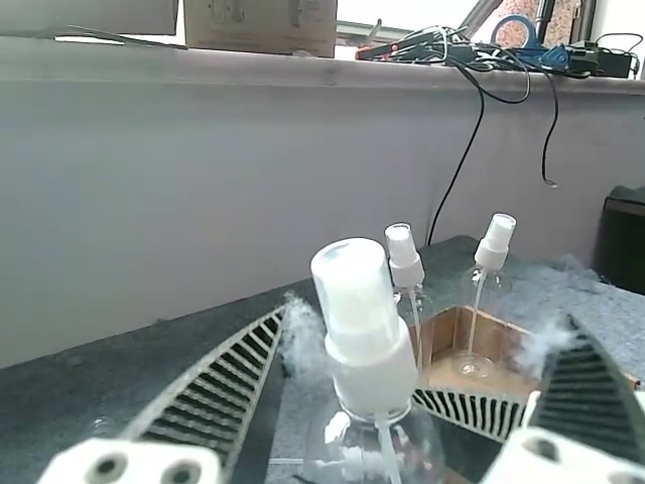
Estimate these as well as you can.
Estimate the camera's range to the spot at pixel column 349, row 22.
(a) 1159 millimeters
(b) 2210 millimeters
a
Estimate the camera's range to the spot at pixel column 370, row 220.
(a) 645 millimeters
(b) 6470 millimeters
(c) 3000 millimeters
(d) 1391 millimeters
a
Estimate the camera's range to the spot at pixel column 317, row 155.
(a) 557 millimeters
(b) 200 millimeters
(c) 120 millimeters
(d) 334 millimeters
a
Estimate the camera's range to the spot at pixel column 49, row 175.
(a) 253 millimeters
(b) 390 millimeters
b
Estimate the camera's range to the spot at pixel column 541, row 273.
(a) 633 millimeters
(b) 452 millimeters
a
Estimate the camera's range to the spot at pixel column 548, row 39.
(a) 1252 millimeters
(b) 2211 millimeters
a
